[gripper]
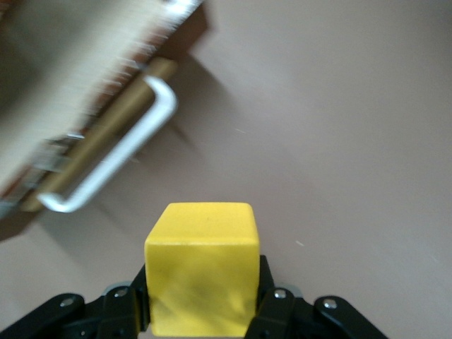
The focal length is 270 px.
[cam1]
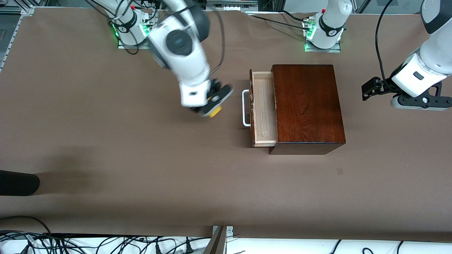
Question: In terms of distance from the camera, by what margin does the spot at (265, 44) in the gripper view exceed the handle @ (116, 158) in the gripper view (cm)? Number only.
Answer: 13.6

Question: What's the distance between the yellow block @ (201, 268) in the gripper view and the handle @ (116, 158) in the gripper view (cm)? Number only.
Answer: 17.8

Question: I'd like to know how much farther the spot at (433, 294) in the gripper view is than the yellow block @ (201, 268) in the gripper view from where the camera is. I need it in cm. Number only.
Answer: 27.4

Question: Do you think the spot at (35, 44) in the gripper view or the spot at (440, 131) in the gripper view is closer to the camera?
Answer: spot at (35, 44) in the gripper view

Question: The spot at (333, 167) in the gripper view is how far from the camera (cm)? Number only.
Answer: 39.7

